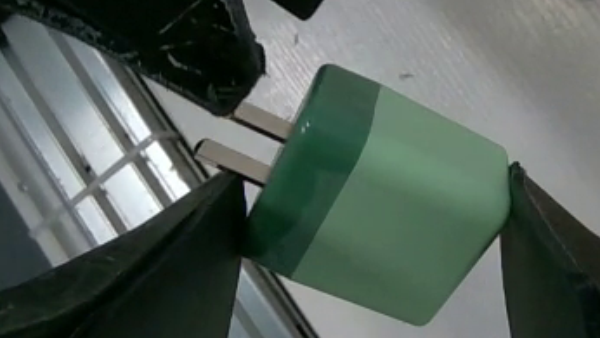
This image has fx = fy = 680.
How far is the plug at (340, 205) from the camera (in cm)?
13.3
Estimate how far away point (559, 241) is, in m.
0.100
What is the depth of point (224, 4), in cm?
11.0
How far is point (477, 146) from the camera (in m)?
0.138
